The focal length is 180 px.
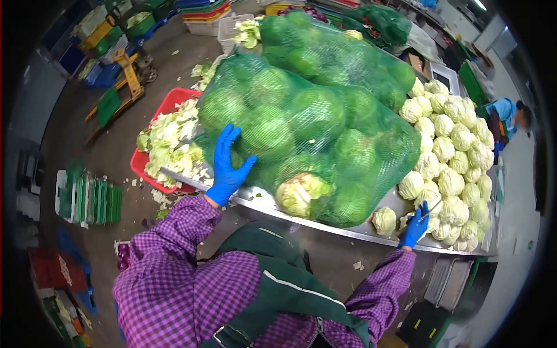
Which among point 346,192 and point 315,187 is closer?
point 315,187

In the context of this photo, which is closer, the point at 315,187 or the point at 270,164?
the point at 315,187

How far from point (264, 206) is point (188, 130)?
440 millimetres

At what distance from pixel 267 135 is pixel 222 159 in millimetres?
113

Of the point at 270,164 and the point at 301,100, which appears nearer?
the point at 301,100

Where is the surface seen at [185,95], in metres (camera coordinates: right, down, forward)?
(-0.595, -0.500, 0.976)

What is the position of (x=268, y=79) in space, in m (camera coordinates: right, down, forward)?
(-0.020, -0.224, 0.393)

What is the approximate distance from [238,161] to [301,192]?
21.1cm

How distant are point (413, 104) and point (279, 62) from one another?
0.638m

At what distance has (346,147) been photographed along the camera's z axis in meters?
0.412

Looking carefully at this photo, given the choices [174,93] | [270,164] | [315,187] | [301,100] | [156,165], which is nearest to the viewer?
[315,187]

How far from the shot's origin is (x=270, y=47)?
2.009 ft

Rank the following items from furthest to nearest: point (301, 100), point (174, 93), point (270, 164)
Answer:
point (174, 93) > point (270, 164) > point (301, 100)

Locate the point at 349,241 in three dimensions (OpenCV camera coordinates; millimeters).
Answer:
(617, 590, 1338)

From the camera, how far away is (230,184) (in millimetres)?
387

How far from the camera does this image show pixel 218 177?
390 millimetres

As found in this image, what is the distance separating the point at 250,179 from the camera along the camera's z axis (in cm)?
56.7

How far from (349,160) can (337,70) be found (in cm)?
39.8

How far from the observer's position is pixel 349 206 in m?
0.415

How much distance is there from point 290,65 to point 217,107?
0.379 m

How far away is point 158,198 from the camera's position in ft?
4.327

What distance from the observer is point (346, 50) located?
1.763ft

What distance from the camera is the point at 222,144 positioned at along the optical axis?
0.384 metres
